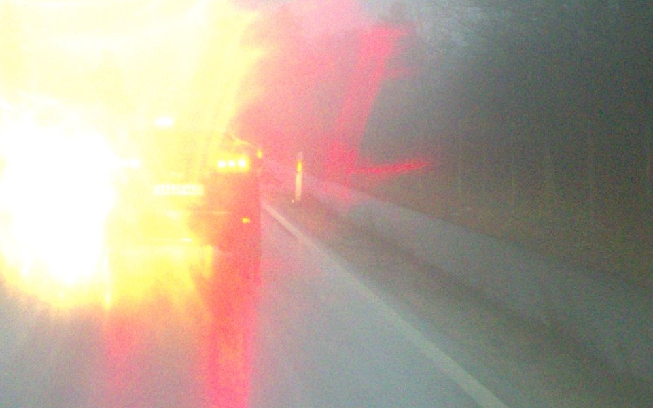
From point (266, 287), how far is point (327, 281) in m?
0.62

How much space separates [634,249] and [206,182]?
11.1 m

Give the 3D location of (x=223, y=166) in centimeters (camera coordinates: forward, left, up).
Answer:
(2337, 104, 37)

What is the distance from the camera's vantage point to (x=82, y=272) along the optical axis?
916 inches

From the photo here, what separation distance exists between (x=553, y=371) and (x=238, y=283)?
27.1ft

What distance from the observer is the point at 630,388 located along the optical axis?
1427 cm

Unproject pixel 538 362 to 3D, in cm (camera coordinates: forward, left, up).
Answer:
(1609, -145, -108)

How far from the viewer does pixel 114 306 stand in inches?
919

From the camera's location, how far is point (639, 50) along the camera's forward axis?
36991 mm

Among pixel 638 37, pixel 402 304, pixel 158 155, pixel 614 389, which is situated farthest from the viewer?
pixel 638 37

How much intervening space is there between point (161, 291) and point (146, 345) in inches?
23.8

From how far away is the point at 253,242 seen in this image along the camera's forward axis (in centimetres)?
2343

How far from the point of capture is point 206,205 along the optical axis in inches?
921

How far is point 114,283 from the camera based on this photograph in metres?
23.3

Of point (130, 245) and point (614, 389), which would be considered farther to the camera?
point (130, 245)

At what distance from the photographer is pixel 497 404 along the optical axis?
13.5m

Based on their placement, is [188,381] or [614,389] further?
[188,381]

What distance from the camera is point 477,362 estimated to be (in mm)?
15160

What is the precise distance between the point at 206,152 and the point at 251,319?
1.73 meters

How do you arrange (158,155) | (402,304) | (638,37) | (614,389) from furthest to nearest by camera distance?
(638,37), (158,155), (402,304), (614,389)

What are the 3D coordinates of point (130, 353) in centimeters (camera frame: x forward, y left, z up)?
(2344, 197, -150)

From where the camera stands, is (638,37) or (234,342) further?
(638,37)

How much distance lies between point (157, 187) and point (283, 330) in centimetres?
192
